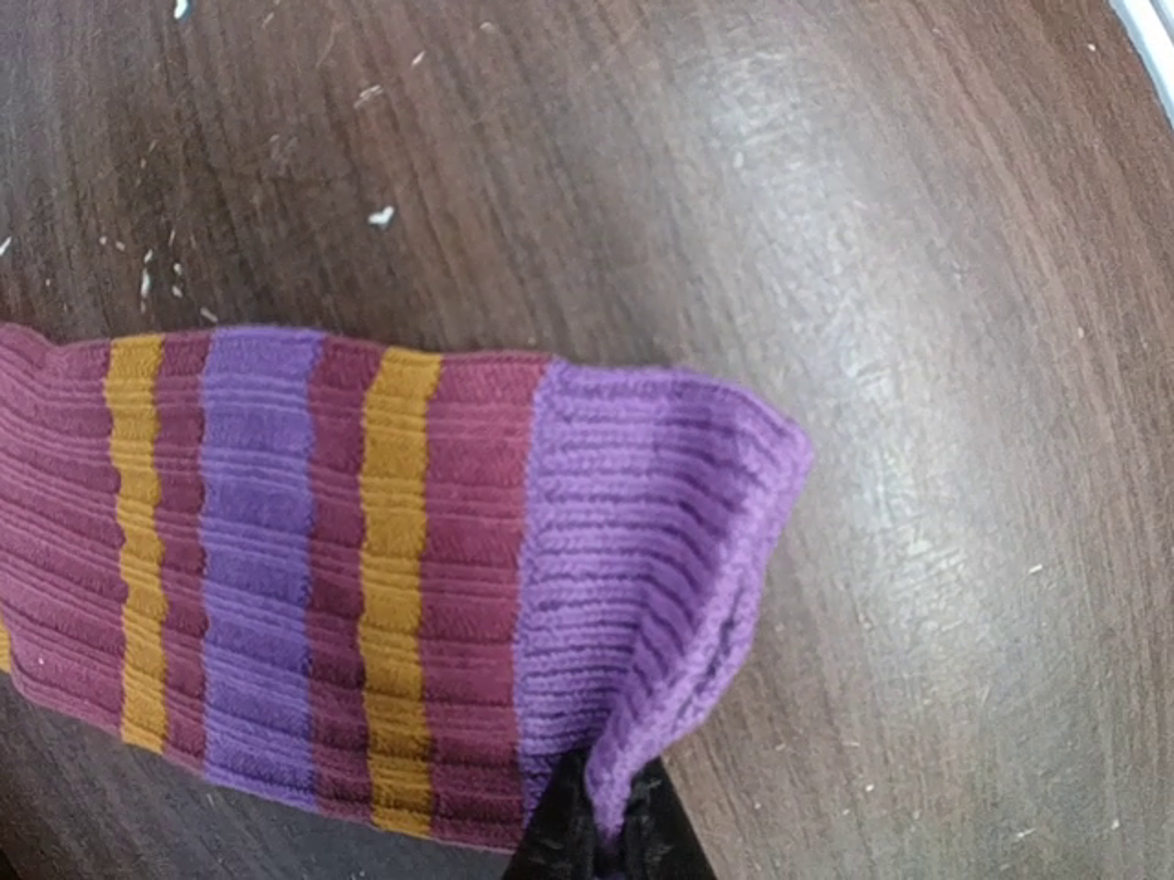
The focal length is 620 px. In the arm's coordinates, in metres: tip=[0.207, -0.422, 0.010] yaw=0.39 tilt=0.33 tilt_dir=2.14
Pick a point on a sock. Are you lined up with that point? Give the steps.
Sock: at (356, 578)
Spot straight below the gripper: (609, 778)
Gap right in the picture ≈ -0.038 m
Gap up in the picture ≈ 0.035 m
Picture right, in the arm's axes = (cos(yaw), sin(yaw)) = (cos(0.39), sin(0.39)) = (0.925, 0.380)
Picture up, in the arm's axes = (-sin(yaw), cos(yaw)) = (-0.380, 0.925)
Move = gap right × picture right + gap up × picture up = -0.038 × (0.925, 0.380) + 0.035 × (-0.380, 0.925) = (-0.048, 0.018) m
Goal = tip + move = (0.207, -0.422) + (-0.048, 0.018) = (0.159, -0.404) m
Distance to move = √((-0.048)² + 0.018²) = 0.051 m
Lined up (within 0.02 m)? 0.051 ≥ 0.02, so no
